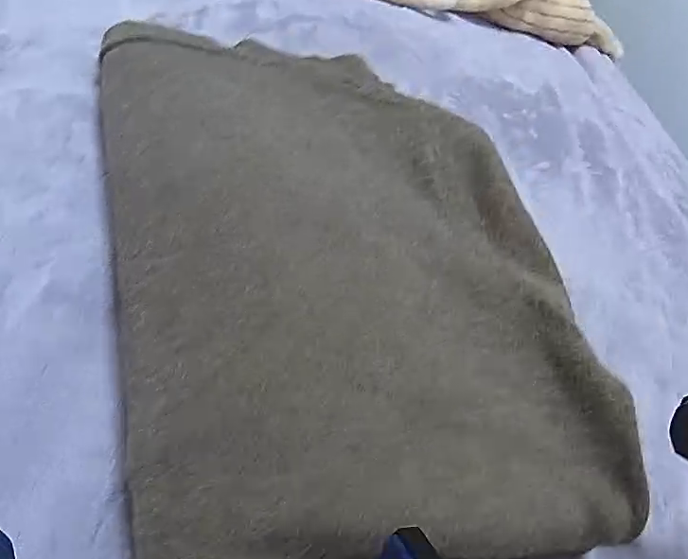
Which object lies further away from the lens, the surface at x=433, y=40 or the surface at x=450, y=272?
Answer: surface at x=433, y=40
From where the camera is, is the surface at x=619, y=420 the more distant one compared to the surface at x=149, y=497? Write 1 for yes and 0 for no.
Answer: 1
Can you tell me which is farther away, the surface at x=259, y=8 or the surface at x=563, y=21?
Answer: surface at x=563, y=21
Camera-to-surface at x=230, y=506 range in inches? Leave out the unit.
Answer: 5.5
Please estimate how far the surface at x=619, y=420 lies from the surface at x=259, y=8. (Unit: inches) Leave out the unit.
Answer: 13.2
